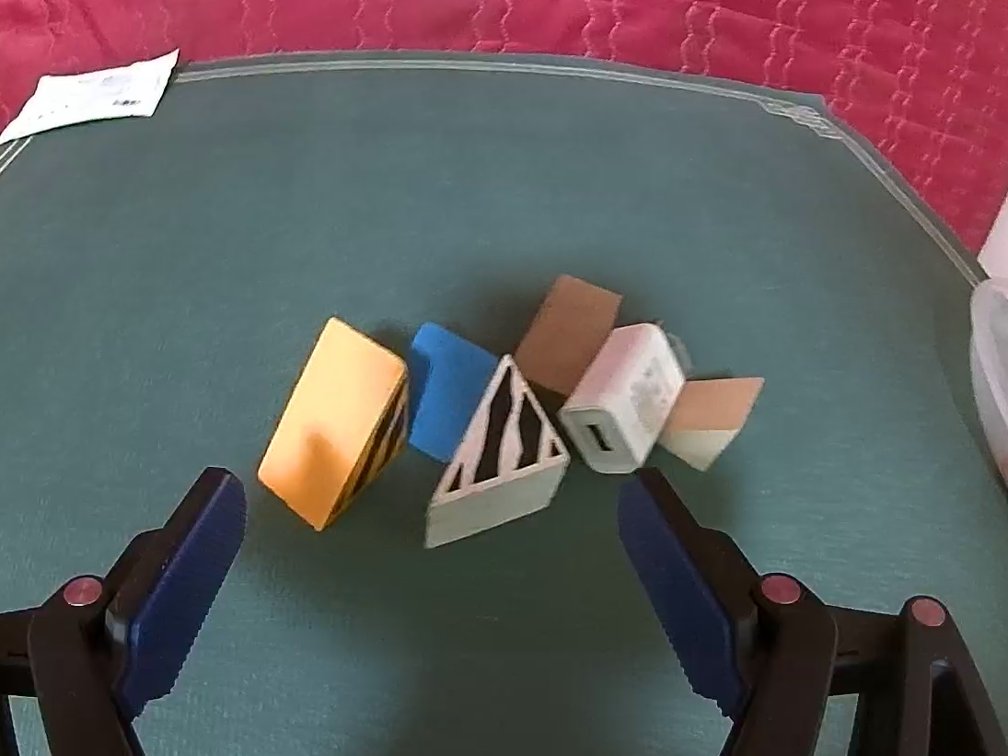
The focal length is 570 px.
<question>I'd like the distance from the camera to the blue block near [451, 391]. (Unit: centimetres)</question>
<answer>18.0</answer>
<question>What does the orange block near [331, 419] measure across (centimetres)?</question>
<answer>3.7</answer>
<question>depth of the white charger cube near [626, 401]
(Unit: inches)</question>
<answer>6.5</answer>
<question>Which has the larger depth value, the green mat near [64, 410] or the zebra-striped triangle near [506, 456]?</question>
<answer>green mat</answer>
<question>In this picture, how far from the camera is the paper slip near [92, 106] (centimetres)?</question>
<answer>36.0</answer>
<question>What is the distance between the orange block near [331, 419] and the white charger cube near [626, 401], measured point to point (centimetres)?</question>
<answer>8.8</answer>
